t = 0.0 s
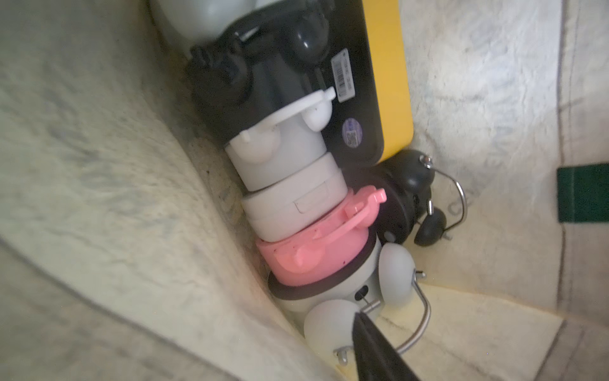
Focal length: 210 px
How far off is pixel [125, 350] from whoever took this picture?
It's roughly 6.8 centimeters from the lens.

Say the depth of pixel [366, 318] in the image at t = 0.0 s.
8.7 centimeters or so.

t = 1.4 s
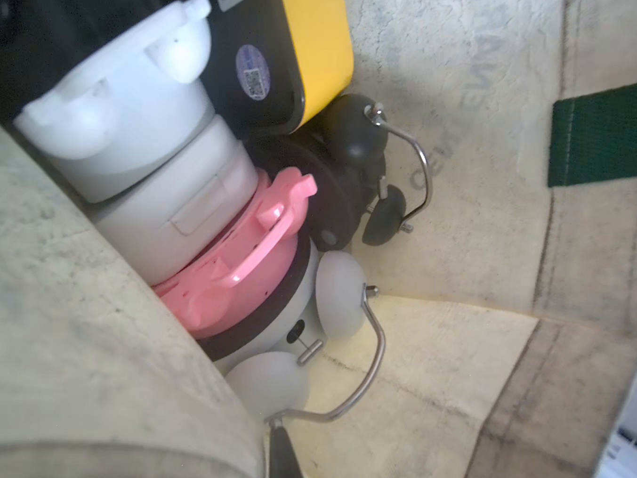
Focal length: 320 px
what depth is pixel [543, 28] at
Depth: 16.3 centimeters.

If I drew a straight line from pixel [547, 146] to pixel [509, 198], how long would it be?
About 2.7 centimeters, straight-line.

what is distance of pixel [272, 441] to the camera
Roughly 7.7 centimeters.

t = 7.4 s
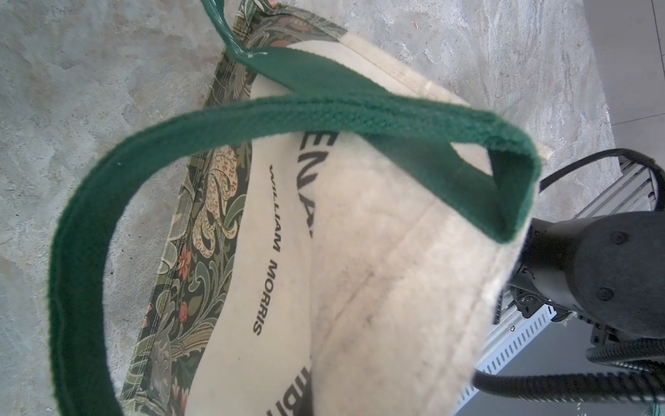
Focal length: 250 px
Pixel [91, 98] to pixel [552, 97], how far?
I'd say 66.5 centimeters.

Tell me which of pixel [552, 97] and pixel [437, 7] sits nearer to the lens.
Pixel [437, 7] is closest.

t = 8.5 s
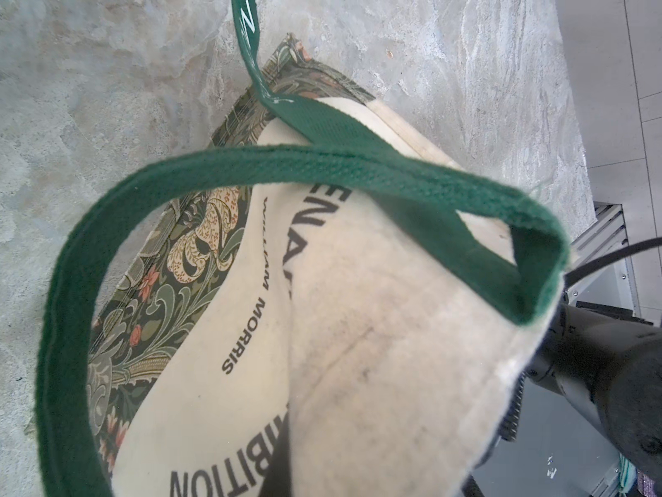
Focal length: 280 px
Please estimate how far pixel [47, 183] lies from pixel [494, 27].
Close to 59.5 centimeters.

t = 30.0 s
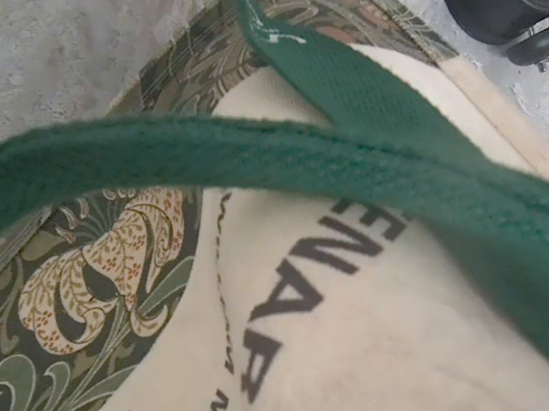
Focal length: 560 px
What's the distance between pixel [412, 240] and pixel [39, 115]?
Somewhere around 24.8 centimeters.

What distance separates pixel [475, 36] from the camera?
Roughly 40.6 centimeters from the viewpoint.

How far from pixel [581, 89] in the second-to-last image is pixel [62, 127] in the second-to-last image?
Approximately 85.1 centimeters.

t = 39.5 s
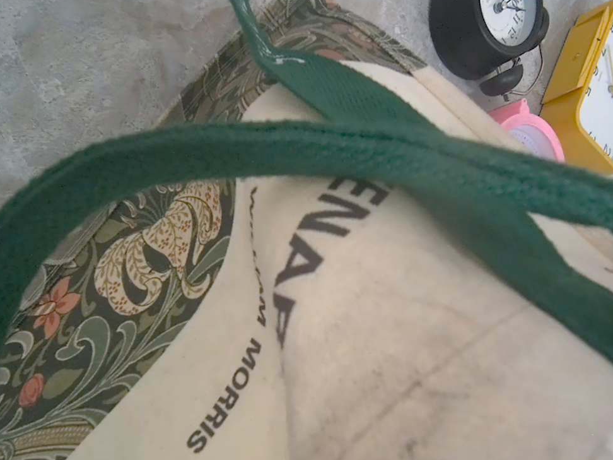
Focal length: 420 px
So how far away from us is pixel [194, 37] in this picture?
Roughly 30.5 centimeters from the viewpoint.

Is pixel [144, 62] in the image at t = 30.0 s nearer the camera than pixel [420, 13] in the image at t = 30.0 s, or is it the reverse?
Closer: pixel [144, 62] in the image at t = 30.0 s

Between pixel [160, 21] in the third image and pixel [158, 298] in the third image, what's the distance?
I'd say 27.5 centimeters.

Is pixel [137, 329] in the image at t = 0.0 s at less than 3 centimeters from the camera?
No.

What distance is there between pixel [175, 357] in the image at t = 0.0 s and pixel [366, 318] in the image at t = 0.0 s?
Approximately 7.4 centimeters.

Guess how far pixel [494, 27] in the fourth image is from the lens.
Depth: 44.1 centimeters.

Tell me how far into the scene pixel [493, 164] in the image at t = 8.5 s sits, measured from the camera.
Roughly 46.7 centimeters.

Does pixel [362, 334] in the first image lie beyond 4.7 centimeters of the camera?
Yes.

